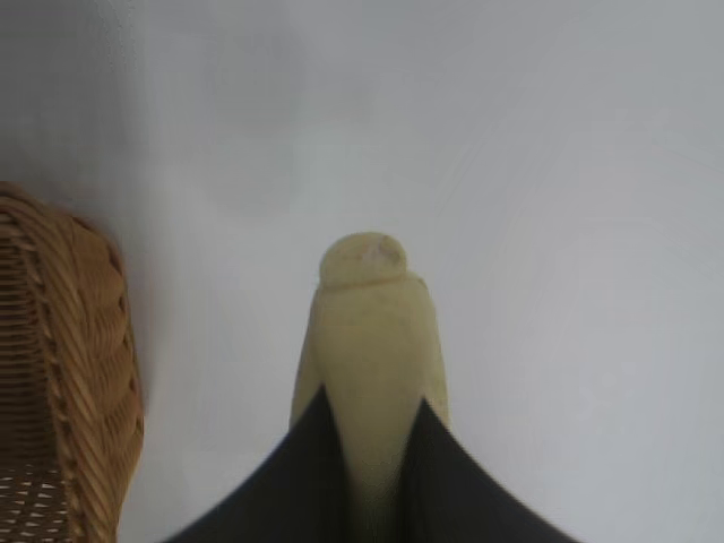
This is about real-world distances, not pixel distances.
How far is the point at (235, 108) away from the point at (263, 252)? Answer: 7.0cm
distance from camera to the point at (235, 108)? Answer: 26.8cm
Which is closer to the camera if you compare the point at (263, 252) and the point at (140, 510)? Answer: the point at (263, 252)
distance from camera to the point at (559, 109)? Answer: 25.9cm
